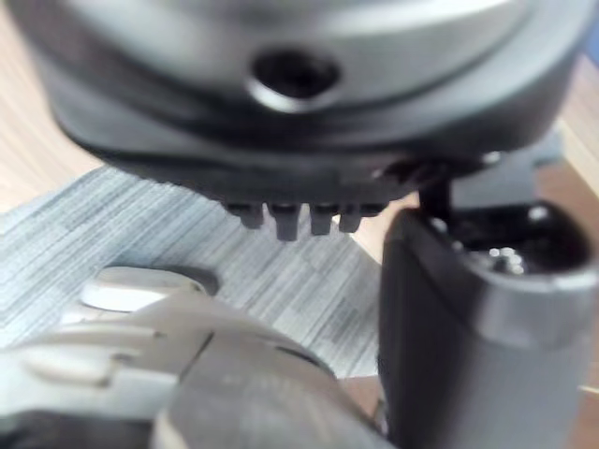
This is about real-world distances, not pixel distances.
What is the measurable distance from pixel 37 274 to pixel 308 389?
57.6cm

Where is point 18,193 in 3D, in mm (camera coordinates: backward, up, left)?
(-385, 72, 417)

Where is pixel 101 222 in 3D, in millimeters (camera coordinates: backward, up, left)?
(-484, 38, 369)

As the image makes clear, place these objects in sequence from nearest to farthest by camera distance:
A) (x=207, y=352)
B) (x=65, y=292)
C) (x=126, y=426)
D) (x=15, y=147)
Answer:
(x=126, y=426), (x=207, y=352), (x=15, y=147), (x=65, y=292)

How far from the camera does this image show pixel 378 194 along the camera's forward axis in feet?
0.213

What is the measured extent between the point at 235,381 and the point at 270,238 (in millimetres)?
508

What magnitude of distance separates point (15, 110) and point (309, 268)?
1.571ft

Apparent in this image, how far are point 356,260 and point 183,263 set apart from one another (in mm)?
360

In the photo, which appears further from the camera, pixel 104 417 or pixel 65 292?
pixel 65 292

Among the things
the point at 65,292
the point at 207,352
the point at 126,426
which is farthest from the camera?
the point at 65,292

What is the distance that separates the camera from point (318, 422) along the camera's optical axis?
0.067 meters

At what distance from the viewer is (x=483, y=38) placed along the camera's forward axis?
0.123ft

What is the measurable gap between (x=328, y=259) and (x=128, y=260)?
1.251 ft

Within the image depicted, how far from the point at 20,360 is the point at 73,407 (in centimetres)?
3.1

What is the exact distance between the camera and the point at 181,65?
0.131 feet

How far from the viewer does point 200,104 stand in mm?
44

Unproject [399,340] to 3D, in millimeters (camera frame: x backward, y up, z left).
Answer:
(-62, -21, -19)

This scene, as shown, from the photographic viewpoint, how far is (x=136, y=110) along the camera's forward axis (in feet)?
0.154

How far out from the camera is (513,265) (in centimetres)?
4.4

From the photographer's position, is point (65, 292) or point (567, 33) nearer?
point (567, 33)

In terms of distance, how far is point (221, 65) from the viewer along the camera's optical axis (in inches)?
1.58

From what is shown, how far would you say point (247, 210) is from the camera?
0.120 m

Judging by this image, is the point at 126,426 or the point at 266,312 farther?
the point at 266,312
